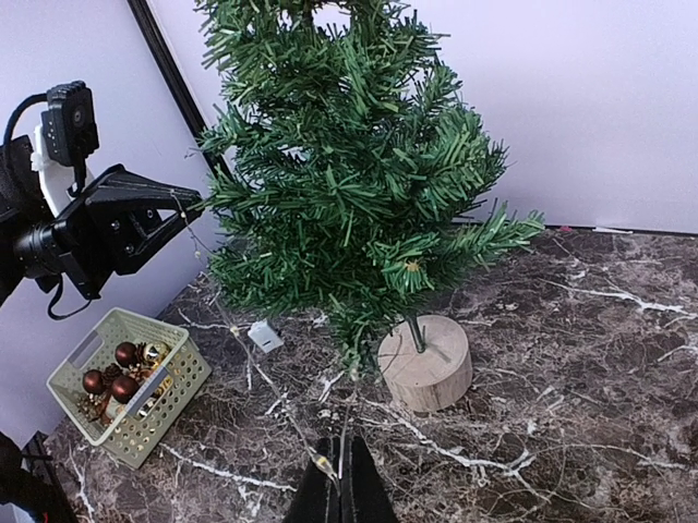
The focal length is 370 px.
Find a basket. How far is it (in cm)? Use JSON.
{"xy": [134, 433], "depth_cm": 40.3}
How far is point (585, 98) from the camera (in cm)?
38.7
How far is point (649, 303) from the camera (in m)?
0.333
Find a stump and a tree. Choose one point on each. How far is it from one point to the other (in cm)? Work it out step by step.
Stump: at (430, 380), depth ≈ 33.2 cm
Tree: at (362, 151), depth ≈ 20.3 cm
Offset in the image plane ≈ 18.7 cm
Depth offset = 33.2 - 20.3 = 12.9 cm
Distance = √(offset in the image plane² + depth offset²) = √(18.7² + 12.9²) = 22.7 cm
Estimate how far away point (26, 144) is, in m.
0.223
